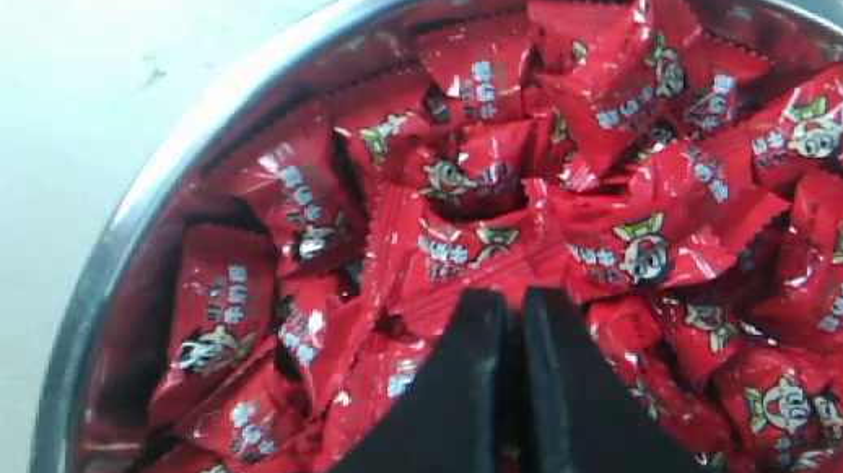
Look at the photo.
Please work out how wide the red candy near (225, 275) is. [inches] About 0.8 inches.
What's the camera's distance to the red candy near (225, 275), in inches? About 7.4 inches.
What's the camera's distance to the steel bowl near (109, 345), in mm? About 175 millimetres.
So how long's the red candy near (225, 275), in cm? About 3.9 centimetres.
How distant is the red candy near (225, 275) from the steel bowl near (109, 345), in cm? About 2.7 centimetres.
